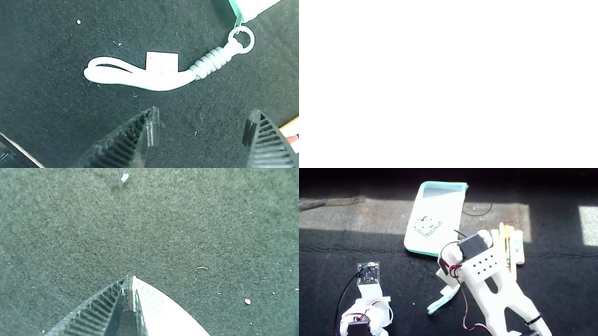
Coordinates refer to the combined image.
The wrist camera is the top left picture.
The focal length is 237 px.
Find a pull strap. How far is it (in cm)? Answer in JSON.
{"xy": [141, 74], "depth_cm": 22.1}
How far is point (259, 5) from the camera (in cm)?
20.8
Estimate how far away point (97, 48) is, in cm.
21.7
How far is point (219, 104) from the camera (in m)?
0.236
